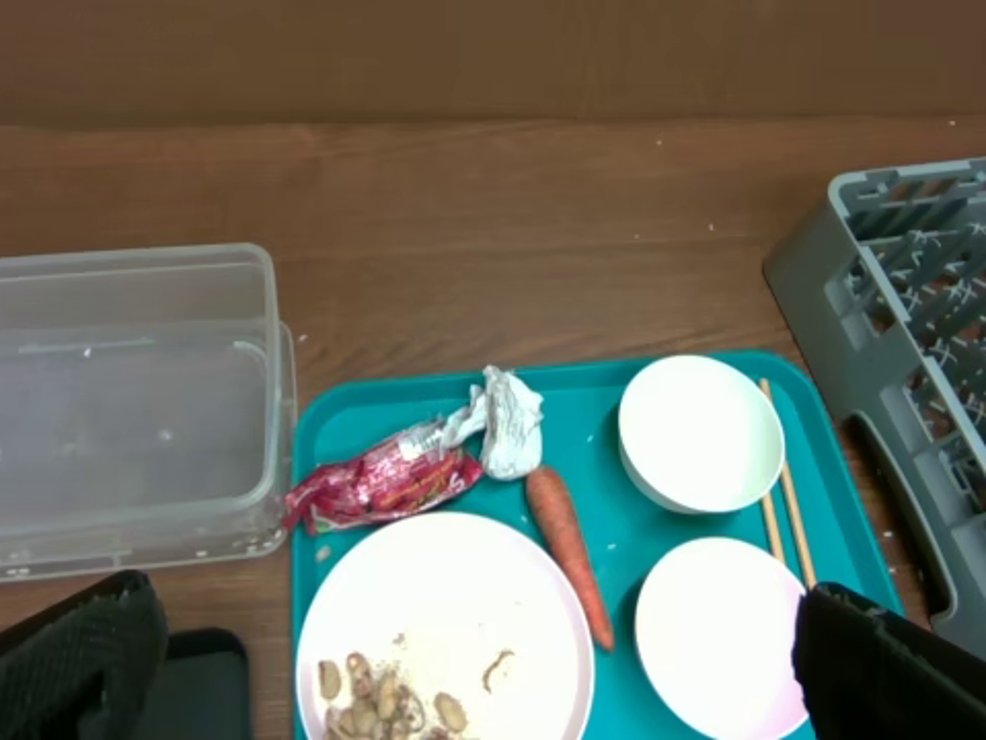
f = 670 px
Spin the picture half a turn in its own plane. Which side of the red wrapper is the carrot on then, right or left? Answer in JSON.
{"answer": "left"}

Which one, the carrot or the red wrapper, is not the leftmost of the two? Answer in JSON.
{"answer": "the carrot"}

